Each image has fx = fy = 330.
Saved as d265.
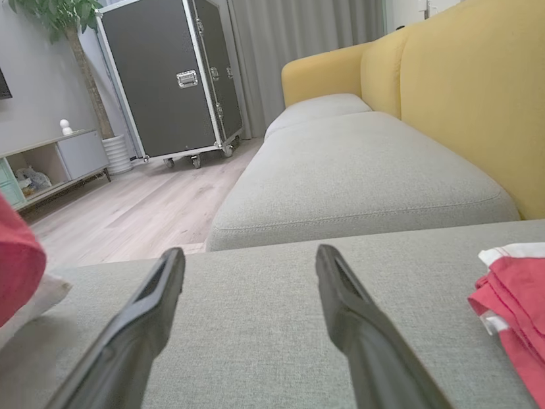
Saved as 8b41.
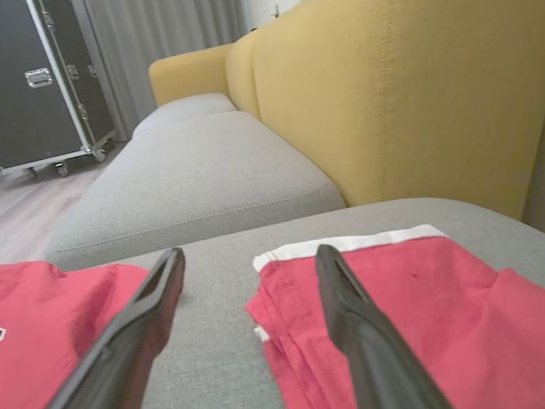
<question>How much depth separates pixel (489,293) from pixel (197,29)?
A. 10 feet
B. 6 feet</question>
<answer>A</answer>
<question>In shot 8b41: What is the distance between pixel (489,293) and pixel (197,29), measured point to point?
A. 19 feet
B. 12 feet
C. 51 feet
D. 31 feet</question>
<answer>B</answer>
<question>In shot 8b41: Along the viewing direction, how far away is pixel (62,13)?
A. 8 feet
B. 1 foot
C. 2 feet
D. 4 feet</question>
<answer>A</answer>
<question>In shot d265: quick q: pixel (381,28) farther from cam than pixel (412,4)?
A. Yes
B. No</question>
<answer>A</answer>
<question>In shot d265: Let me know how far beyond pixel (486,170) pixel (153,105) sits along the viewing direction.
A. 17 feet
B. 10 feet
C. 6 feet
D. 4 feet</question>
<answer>C</answer>
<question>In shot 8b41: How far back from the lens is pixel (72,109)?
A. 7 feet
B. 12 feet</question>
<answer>A</answer>
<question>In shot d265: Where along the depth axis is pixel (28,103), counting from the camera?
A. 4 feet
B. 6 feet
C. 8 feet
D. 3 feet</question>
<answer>C</answer>
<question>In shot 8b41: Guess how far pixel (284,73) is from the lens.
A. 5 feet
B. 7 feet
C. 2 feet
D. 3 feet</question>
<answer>D</answer>
